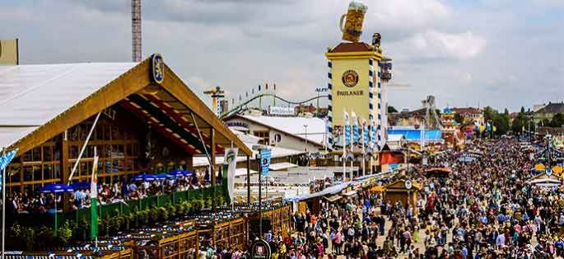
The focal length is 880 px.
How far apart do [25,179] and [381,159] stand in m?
45.9

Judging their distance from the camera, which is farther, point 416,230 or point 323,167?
point 323,167

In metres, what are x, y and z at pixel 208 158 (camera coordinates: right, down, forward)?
(-2.75, 1.10, 33.19)

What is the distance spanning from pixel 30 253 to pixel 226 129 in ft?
42.5

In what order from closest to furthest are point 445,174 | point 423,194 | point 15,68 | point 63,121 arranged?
point 63,121 → point 15,68 → point 423,194 → point 445,174

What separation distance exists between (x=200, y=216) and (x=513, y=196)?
2277 centimetres

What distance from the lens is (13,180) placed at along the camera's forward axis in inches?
1037

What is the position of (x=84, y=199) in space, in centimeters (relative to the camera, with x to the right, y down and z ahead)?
(-575, 202, 2572)

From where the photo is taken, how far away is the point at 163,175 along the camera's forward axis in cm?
3100

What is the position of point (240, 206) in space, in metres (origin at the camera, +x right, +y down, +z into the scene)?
(-1.59, 2.97, 34.09)

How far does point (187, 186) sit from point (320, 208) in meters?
11.6

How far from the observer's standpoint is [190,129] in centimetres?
3412

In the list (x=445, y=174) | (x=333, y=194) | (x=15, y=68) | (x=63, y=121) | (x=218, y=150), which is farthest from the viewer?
(x=445, y=174)

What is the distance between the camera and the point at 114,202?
88.0 feet

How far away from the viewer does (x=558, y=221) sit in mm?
35469

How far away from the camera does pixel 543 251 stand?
27812 millimetres

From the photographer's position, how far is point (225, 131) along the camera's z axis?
33.4 metres

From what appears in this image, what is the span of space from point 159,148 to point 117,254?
1256 cm

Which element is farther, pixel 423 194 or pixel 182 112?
pixel 423 194

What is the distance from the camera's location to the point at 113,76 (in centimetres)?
2614

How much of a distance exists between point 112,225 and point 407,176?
115 feet

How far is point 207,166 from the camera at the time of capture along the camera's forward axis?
41344mm

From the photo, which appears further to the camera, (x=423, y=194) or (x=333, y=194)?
(x=423, y=194)
